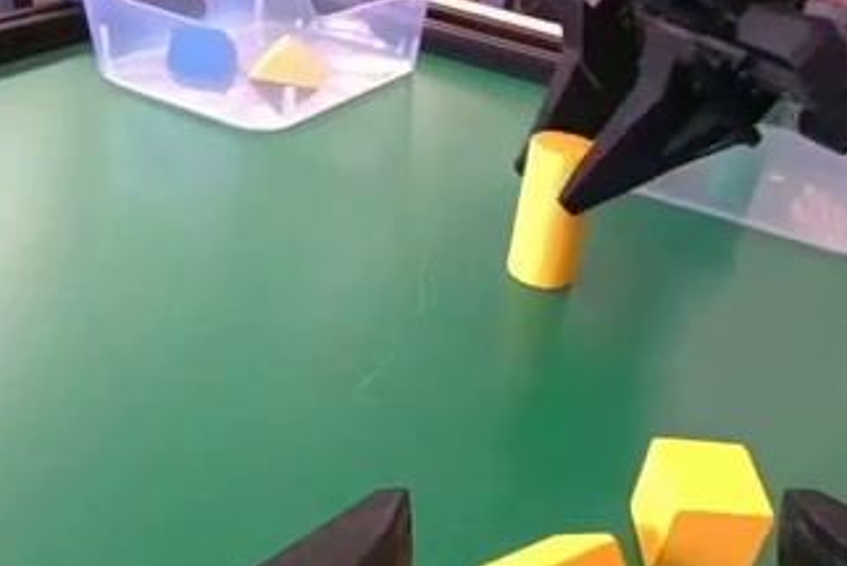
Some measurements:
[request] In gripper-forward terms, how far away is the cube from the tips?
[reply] 112 mm
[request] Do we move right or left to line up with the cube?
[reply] right
